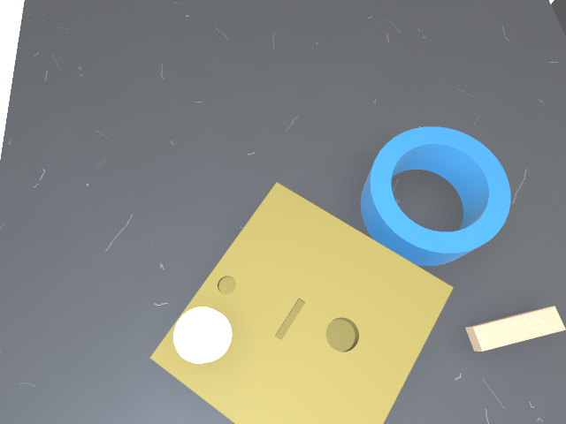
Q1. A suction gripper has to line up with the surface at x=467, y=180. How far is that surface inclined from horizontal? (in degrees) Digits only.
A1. 90

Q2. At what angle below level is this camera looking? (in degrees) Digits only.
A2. 70

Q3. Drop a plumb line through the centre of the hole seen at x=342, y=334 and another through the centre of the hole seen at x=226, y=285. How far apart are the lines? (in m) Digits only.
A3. 0.08

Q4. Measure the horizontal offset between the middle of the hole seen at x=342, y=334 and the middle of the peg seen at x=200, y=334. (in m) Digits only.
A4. 0.09

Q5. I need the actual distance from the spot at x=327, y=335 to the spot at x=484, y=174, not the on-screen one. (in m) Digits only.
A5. 0.18

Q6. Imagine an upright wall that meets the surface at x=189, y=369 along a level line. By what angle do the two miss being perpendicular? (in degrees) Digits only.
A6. 0

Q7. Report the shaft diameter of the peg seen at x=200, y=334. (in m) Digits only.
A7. 0.03

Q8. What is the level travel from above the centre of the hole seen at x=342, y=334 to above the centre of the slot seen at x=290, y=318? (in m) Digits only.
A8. 0.04

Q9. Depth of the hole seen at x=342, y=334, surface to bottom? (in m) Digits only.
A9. 0.02

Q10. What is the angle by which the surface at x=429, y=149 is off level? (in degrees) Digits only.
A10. 90

